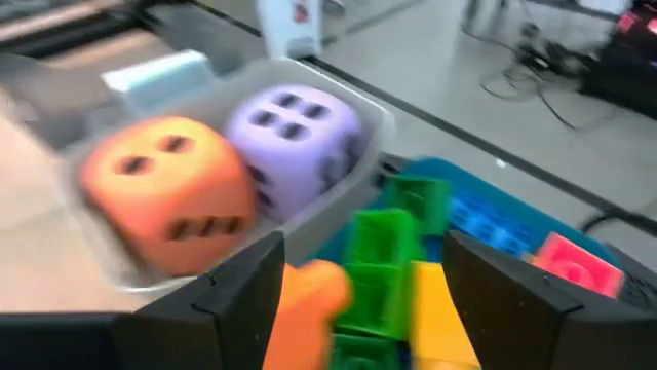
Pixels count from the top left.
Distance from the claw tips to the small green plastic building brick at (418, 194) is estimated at 0.115 m.
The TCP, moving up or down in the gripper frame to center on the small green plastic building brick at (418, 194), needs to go 0.023 m down.
